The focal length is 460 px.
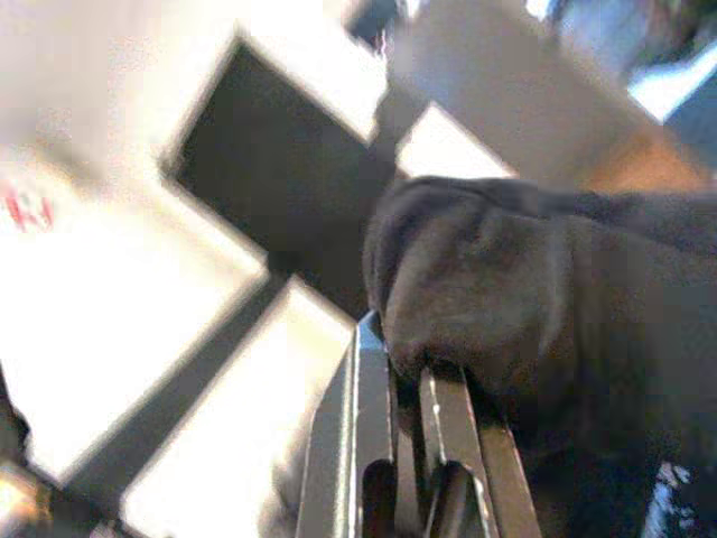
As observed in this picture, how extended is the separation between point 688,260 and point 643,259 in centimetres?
1.0

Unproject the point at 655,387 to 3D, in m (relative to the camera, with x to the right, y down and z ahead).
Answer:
(0.057, 0.023, 0.088)

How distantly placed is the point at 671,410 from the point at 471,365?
0.04m

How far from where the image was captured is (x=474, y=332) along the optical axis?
76mm

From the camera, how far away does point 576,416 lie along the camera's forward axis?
8.1cm

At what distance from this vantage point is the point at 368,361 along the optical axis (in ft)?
0.25

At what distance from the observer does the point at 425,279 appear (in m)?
0.09

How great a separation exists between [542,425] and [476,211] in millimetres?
41

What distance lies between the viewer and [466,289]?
8.4 centimetres

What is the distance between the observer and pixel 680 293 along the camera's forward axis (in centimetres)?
9.3

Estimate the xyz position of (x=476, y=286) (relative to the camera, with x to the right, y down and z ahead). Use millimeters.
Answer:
(21, 3, 85)

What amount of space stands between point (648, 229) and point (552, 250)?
0.086ft

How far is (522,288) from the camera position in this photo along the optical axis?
0.09 m

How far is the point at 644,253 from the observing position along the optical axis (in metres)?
0.09

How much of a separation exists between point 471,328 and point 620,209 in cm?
5.6

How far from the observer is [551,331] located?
3.14 inches

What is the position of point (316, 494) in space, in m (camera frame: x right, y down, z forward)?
(-0.006, 0.031, 0.061)
